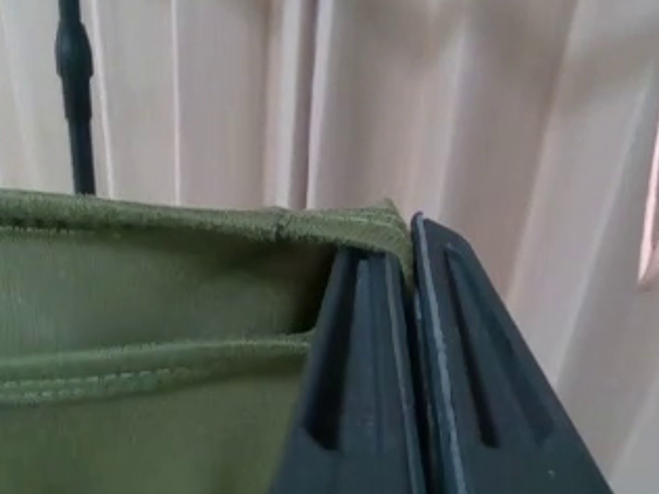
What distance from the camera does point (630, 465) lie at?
80.4 centimetres

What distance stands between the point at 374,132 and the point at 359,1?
14.2cm

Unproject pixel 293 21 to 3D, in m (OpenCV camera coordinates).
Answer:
(-0.040, -0.250, 0.763)

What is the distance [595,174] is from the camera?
2.193 ft

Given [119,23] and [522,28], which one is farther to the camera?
[119,23]

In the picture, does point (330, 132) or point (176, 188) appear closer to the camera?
point (330, 132)

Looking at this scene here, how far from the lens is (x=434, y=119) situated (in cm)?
73.5

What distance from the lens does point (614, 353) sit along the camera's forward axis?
29.41 inches

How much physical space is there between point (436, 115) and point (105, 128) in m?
0.495

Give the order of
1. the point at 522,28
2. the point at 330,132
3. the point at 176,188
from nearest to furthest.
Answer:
1. the point at 522,28
2. the point at 330,132
3. the point at 176,188

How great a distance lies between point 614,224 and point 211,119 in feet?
1.610

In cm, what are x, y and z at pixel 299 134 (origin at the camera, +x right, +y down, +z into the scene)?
(-3.5, -13.4, 81.5)

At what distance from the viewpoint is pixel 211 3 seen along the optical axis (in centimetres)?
78.7

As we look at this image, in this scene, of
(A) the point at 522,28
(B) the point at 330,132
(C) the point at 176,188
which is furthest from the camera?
(C) the point at 176,188

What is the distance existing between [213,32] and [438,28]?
27.5 centimetres

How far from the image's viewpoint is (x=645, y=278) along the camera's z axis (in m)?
0.684

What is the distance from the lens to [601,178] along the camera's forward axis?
2.190ft

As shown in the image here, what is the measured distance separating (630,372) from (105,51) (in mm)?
765

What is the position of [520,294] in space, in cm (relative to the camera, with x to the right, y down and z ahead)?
(22.2, 5.6, 77.9)

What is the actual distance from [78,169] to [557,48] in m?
0.655

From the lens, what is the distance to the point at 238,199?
0.910 metres

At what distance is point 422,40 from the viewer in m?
0.702
